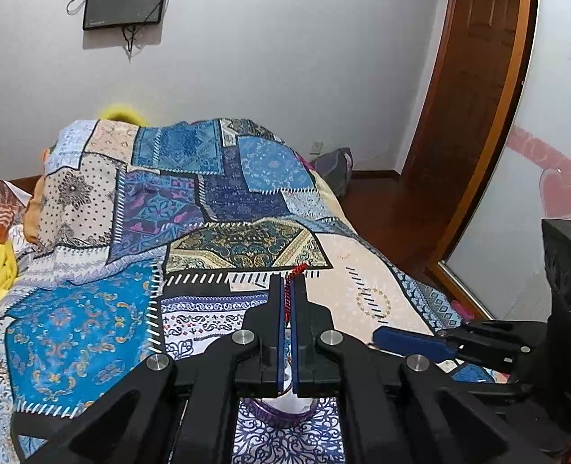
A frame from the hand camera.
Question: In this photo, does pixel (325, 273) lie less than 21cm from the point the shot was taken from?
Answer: nope

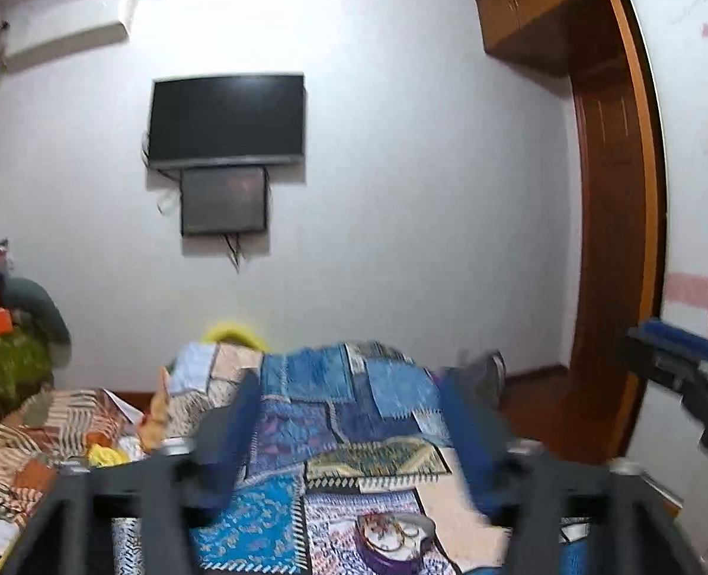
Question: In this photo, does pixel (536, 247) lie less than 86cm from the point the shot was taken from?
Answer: nope

